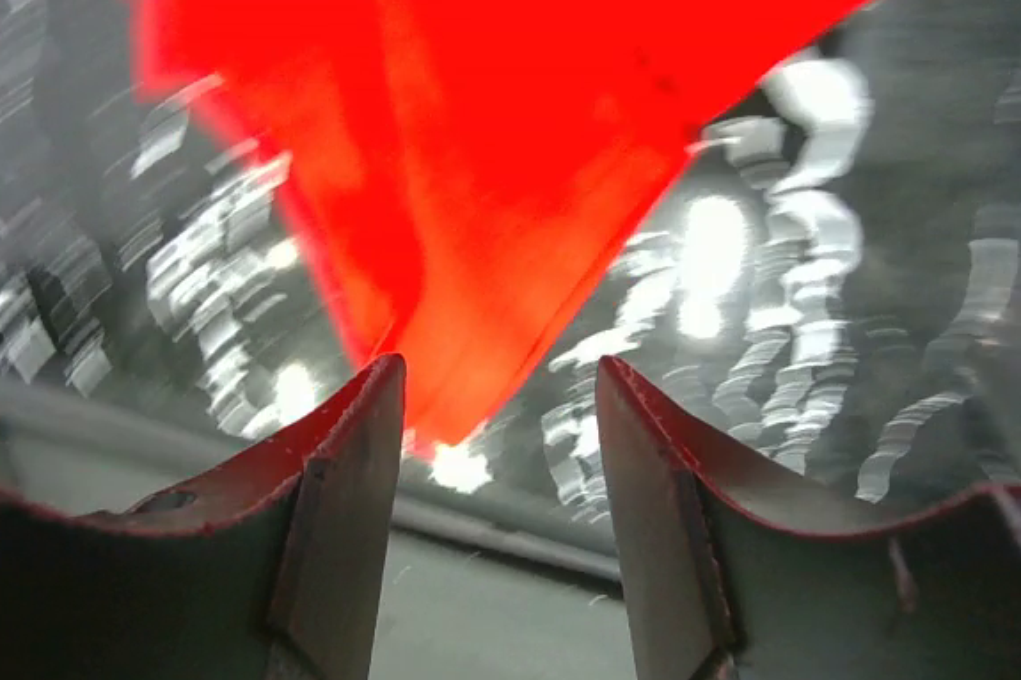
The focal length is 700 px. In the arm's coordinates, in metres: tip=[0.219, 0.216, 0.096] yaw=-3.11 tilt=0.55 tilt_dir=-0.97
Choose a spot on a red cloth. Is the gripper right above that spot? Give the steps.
Red cloth: at (485, 43)
Where the gripper would land: (585, 234)
Offset right in the picture: about -0.032 m
Offset up in the picture: about 0.059 m
Picture right, in the arm's axes = (cos(yaw), sin(yaw)) = (cos(-3.11), sin(-3.11)) = (-1.000, -0.032)
Picture up, in the arm's axes = (-sin(yaw), cos(yaw)) = (0.032, -1.000)
Move = offset right * picture right + offset up * picture up = -0.032 * (-1.000, -0.032) + 0.059 * (0.032, -1.000) = (0.034, -0.058) m
New position = tip + move = (0.219, 0.216) + (0.034, -0.058) = (0.253, 0.158) m
Distance to move = sqrt(0.034^2 + (-0.058)^2) = 0.067 m
Lined up (within 0.02 m)? 0.067 >= 0.02, so no
